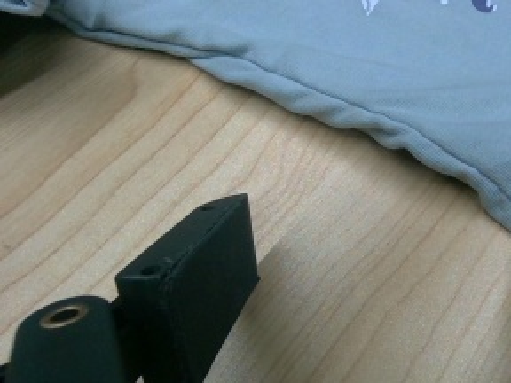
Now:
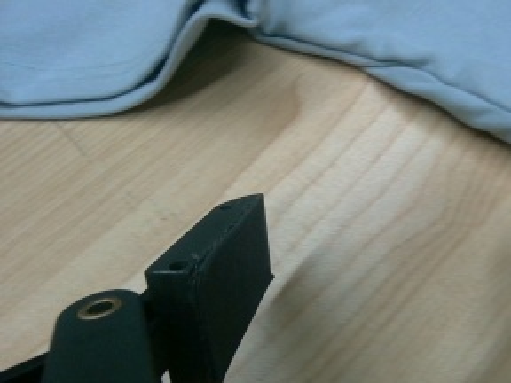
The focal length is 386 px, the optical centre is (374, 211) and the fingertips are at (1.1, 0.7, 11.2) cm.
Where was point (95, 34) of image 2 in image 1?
out of view
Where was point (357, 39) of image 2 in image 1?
[175, 29]
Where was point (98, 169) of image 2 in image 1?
out of view
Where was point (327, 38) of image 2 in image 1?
[147, 29]
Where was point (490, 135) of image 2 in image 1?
[313, 119]
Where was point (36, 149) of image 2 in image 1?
out of view
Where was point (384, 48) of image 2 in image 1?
[204, 38]
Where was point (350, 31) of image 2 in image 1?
[172, 20]
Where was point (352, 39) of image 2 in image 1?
[171, 29]
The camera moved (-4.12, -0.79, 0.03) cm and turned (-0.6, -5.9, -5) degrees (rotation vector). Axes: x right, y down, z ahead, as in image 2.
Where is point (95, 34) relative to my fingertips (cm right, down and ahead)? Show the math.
In image 1: out of view, so can't triangulate
Depth: about 15.5 cm
Right of the camera: about -11.4 cm
Down from the camera: about -7.2 cm
From the fingertips = (right, down, depth) - fingertips = (-11.4, -7.2, 15.5) - (1.1, 0.7, 11.2) = (-12.5, -7.9, 4.3) cm
Is that point where the fingertips would close? no
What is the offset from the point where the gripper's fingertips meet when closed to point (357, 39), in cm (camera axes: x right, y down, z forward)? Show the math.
In image 1: (175, 29)
Lens distortion: small
With the camera's turn undone = (175, 29) rotated by (0.6, 5.9, 5) degrees = (238, 18)
Parallax in x = 238 - 357 = -119 px
Pixels from centre = 238 - 374 = -136 px
Depth = (focal length * move right - pixels from centre * move ahead) / parallax = (386 * (-4.12) - (-136) * 0.03) / (-119) = (-1590.32 - (-4.08)) / (-119) = -1586.24 / (-119) = 13.3 cm
Right of the camera = (x - centre x) * depth / focal length = (357 - 374) * 13.3 / 386 = -0.6 cm
Down from the camera = (y - centre y) * depth / focal length = (39 - 211) * 13.3 / 386 = -5.9 cm
From the fingertips = (right, down, depth) - fingertips = (-0.6, -5.9, 13.3) - (1.1, 0.7, 11.2) = (-1.7, -6.6, 2.1) cm
Is that point where the fingertips would close? no
